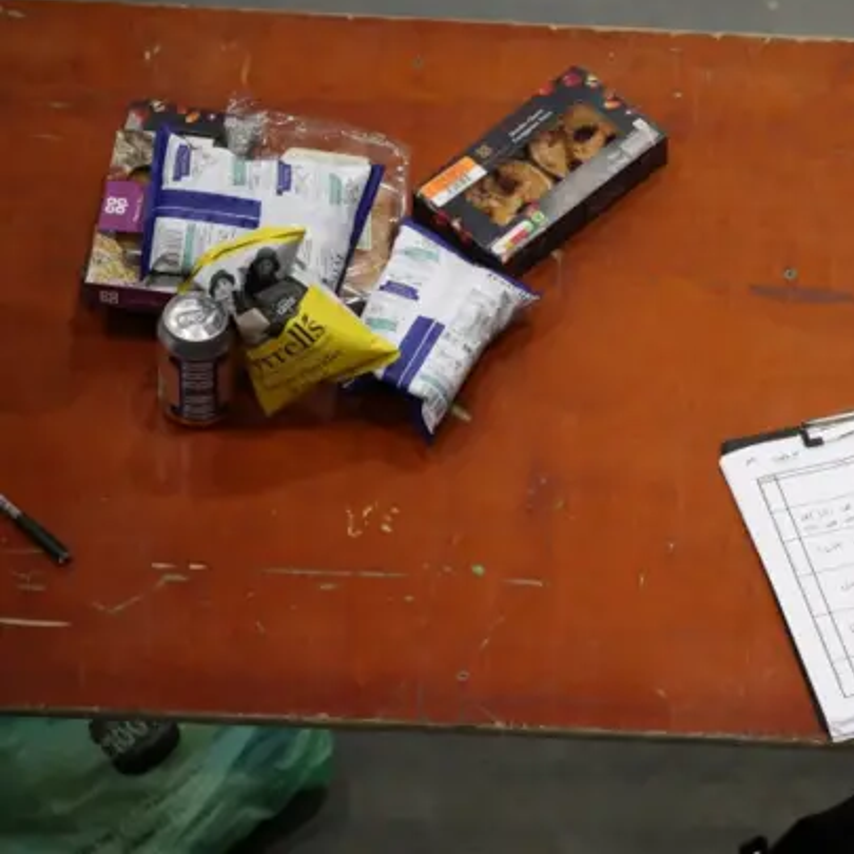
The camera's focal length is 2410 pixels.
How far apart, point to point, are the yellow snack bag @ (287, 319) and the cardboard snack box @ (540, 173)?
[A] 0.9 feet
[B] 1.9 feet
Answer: A
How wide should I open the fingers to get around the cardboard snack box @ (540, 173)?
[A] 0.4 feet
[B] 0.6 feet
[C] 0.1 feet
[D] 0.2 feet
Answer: A
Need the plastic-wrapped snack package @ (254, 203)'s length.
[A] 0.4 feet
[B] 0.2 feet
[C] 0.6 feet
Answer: C
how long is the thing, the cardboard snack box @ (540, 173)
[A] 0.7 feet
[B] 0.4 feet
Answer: A
